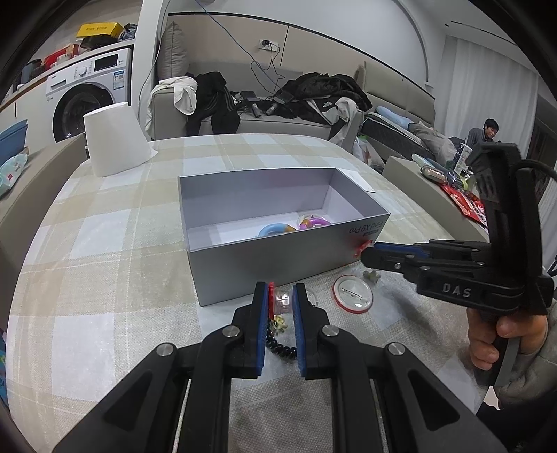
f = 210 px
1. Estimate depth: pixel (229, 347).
I'd estimate 0.071 metres.
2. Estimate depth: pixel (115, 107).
I'd estimate 0.227 metres.
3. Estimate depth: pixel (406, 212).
I'd estimate 0.343 metres.
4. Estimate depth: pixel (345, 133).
I'd estimate 1.282 metres.
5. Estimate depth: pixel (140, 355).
I'd estimate 0.114 metres.
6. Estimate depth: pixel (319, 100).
I'd estimate 1.235 metres.
